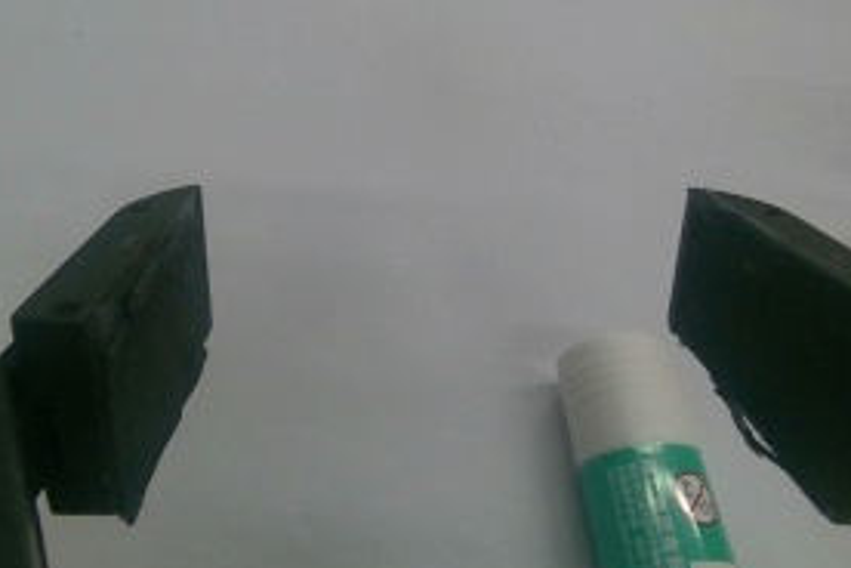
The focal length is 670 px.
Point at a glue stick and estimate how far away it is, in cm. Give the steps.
Location: (661, 547)
Edge pixels: (580, 485), (696, 456)
Apparent size = sqrt((696 - 580)**2 + (485 - 456)**2) = 120 px
True size ~ 2.4 cm
Depth = focal length * true size / apparent size = 670 * 2.4 / 120 = 13.4 cm
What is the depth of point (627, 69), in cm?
26.2
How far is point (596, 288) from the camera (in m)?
0.191
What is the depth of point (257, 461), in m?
0.145
